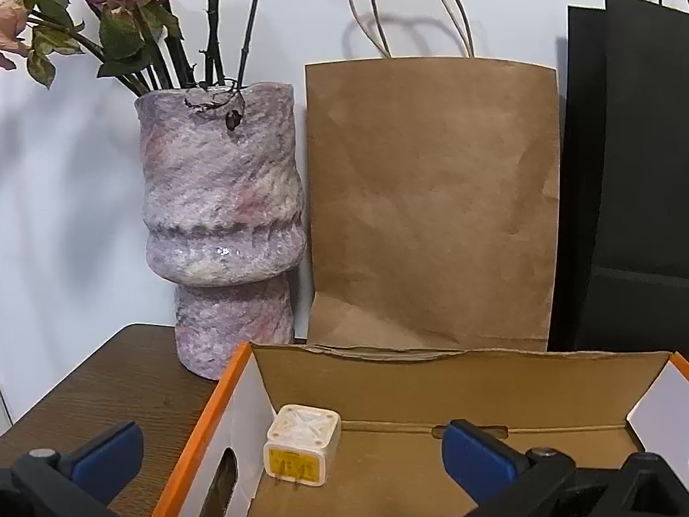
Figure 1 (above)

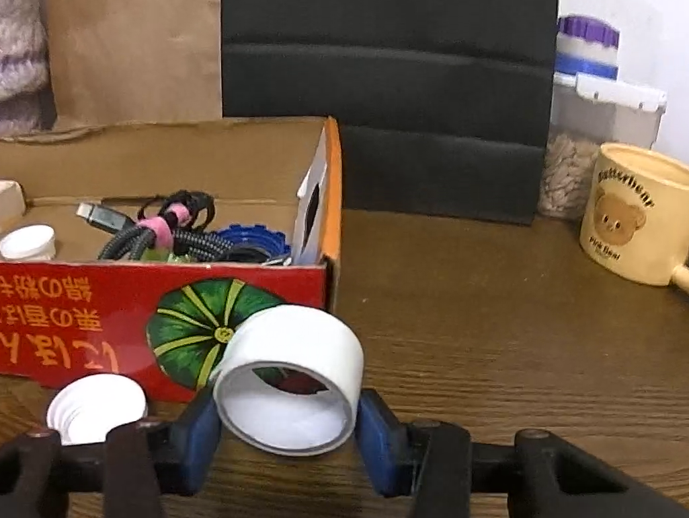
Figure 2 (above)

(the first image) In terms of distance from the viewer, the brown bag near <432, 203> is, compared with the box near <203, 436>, farther.
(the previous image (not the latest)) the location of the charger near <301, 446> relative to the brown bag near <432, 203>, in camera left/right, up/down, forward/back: 0.100 metres left, 0.162 metres down and 0.067 metres back
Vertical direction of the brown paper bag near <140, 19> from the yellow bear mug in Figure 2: up
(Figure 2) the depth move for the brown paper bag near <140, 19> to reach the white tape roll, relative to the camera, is closer
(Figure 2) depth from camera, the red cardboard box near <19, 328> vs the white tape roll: farther
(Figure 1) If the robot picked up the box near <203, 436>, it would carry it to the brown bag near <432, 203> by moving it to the right in the frame.
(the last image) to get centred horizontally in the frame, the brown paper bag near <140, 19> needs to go right.
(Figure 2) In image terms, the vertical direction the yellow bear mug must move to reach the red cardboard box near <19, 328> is down.
